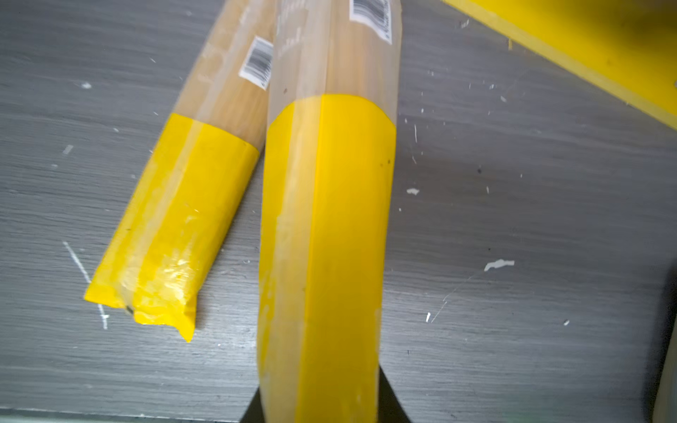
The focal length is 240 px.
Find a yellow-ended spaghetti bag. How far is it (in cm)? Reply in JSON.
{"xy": [168, 238], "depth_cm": 18.7}
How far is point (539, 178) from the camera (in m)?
0.254
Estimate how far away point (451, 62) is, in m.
0.257
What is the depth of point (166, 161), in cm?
19.5
